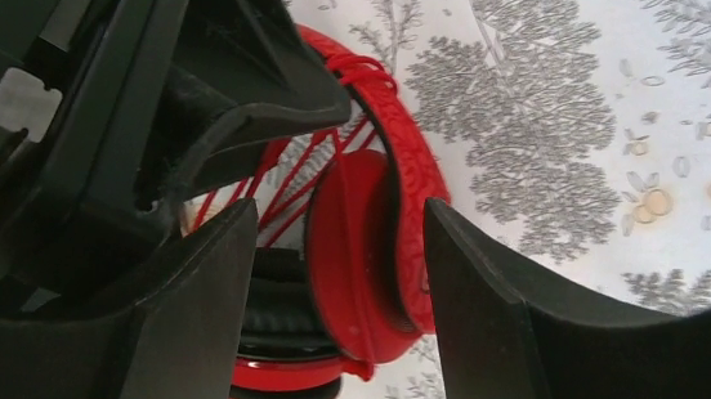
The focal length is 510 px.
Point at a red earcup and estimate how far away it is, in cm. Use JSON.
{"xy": [349, 233], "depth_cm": 17.9}
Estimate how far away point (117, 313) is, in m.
0.07
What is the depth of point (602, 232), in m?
0.23
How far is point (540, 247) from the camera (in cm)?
23.4
